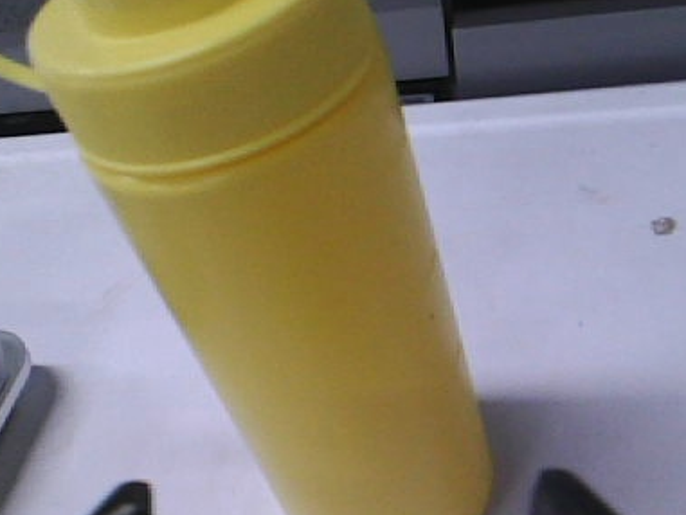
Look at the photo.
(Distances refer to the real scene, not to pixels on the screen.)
The distance from pixel column 555, row 346 to pixel column 234, row 180 is 18cm.
The distance from pixel column 162, row 103 to pixel column 649, row 388 is 20cm.
The distance from pixel column 546, row 420 to pixel column 492, row 240 is 9cm.
